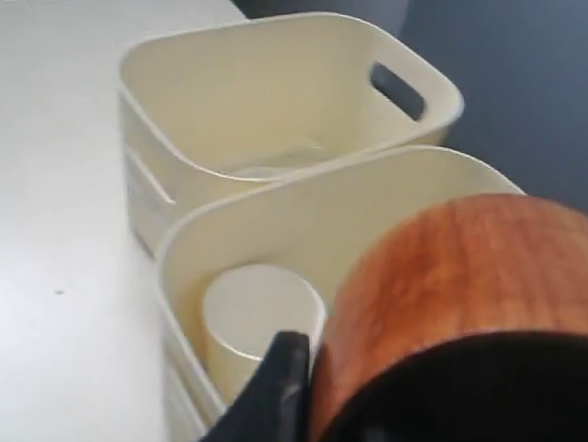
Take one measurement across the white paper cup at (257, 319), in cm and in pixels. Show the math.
Physical size ≈ 7.5 cm
Edge pixels: (208, 349), (313, 286)
Size in the image = sqrt((313 - 208)^2 + (349 - 286)^2) = 122 px
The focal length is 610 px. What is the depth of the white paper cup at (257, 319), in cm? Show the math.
Distance from the camera = focal length * physical size / size in the image = 610 * 7.5 / 122 = 37.5 cm
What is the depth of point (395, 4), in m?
1.060
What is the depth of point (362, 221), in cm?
43.6
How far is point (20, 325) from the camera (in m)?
0.428
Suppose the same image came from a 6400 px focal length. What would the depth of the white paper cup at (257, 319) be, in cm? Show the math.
Distance from the camera = focal length * physical size / size in the image = 6400 * 7.5 / 122 = 393.4 cm
